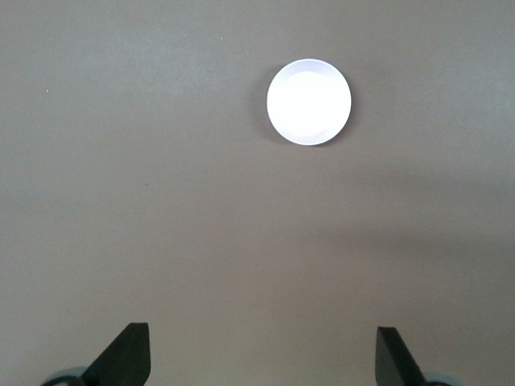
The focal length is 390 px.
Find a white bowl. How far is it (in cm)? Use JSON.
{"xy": [309, 94], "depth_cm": 58.0}
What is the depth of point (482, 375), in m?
0.68
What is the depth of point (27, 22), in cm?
58.5
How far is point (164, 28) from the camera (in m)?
0.58
